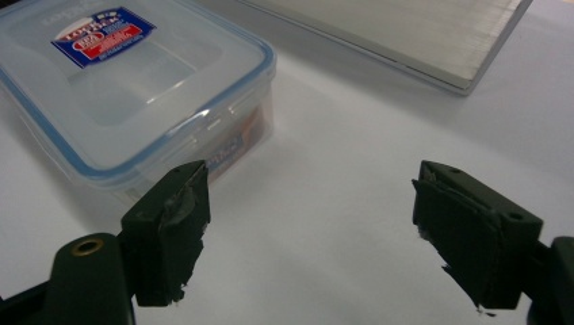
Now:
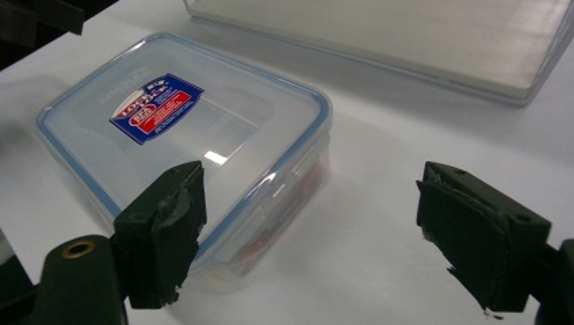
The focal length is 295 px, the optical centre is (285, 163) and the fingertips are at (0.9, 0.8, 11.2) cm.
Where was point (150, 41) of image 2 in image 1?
out of view
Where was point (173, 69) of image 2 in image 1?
[128, 4]
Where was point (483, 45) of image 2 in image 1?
[439, 37]
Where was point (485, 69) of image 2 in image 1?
[438, 59]
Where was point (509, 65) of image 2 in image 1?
[458, 58]
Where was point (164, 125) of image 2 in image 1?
[110, 53]
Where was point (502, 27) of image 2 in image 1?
[457, 24]
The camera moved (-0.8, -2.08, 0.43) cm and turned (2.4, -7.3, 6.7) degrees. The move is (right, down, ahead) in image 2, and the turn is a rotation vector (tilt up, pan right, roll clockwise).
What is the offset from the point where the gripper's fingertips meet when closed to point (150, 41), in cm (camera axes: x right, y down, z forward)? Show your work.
Match in image 1: out of view, so can't triangulate
Depth ≈ 24.3 cm
Right of the camera ≈ -11.2 cm
Down from the camera ≈ -10.2 cm
From the fingertips = (right, down, depth) - fingertips = (-11.2, -10.2, 24.3) - (0.9, 0.8, 11.2) = (-12.1, -11.0, 13.1) cm
Would the fingertips close on that exact spot? no
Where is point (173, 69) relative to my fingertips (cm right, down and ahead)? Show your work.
Match in image 1: (128, 4)
Lens distortion: small
With the camera's turn undone = (128, 4) rotated by (-2.4, 7.3, -6.7) degrees = (161, 44)
Parallax in y = 44 - 69 = -25 px
Pixels from centre = 44 - 163 = -119 px
Depth = (focal length × move down - pixels from centre × move ahead) / parallax = (295 × (-2.08) - (-119) × 0.43) / (-25) = (-613.6 - (-51.17)) / (-25) = -562.43 / (-25) = 22.5 cm
Right of the camera = (x - centre x) × depth / focal length = (173 - 285) × 22.5 / 295 = -8.5 cm
Down from the camera = (y - centre y) × depth / focal length = (69 - 163) × 22.5 / 295 = -7.2 cm
From the fingertips = (right, down, depth) - fingertips = (-8.5, -7.2, 22.5) - (0.9, 0.8, 11.2) = (-9.4, -8.0, 11.3) cm
Would the fingertips close on that exact spot? no
